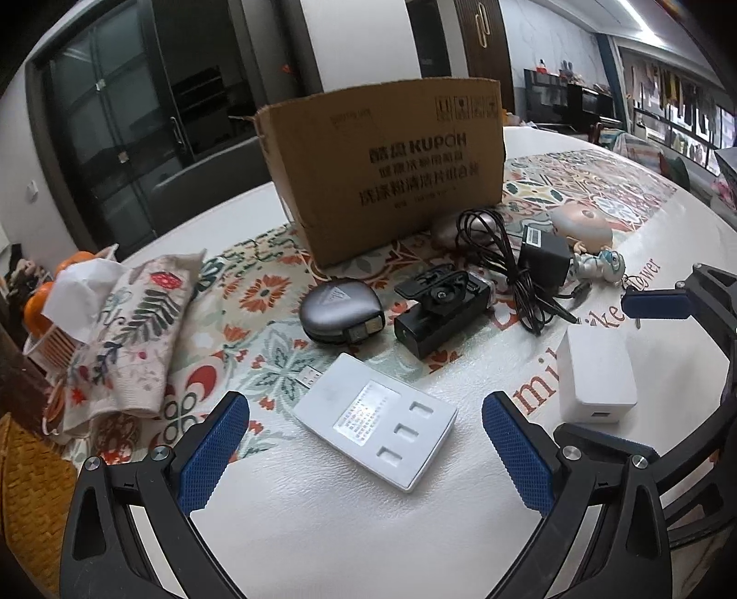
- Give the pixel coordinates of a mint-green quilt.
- I don't see a mint-green quilt.
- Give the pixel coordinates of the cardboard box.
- (387, 170)
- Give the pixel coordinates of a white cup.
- I don't see a white cup.
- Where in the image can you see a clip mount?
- (440, 311)
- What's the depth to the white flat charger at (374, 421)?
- Roughly 12.9 centimeters from the viewpoint.
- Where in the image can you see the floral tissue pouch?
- (128, 331)
